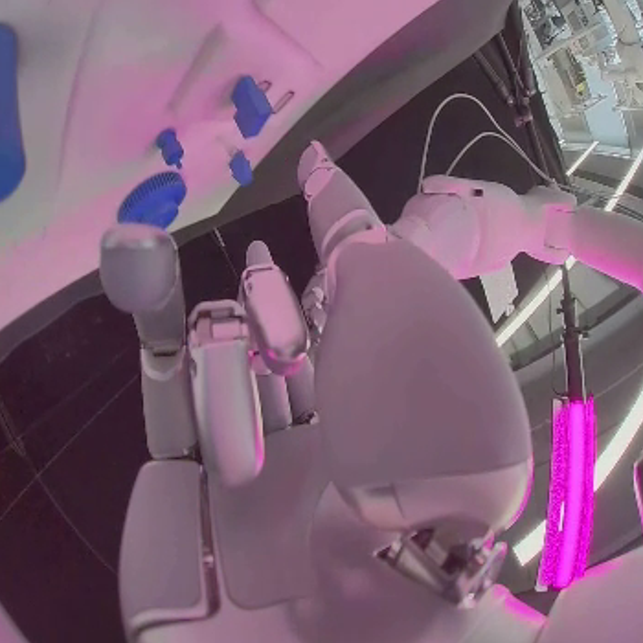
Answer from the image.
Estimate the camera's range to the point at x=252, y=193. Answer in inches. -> 15.5 inches
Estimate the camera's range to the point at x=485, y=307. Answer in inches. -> 41.2 inches
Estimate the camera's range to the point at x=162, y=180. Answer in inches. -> 6.0 inches
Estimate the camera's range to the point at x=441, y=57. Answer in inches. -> 11.9 inches
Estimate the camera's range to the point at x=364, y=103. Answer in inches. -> 13.0 inches
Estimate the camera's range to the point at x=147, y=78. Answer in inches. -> 3.0 inches
